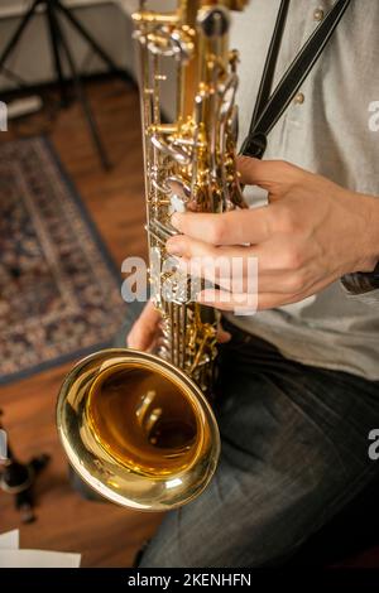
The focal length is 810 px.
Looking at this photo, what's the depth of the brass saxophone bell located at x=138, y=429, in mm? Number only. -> 584
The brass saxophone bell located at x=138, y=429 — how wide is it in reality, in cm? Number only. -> 12.3
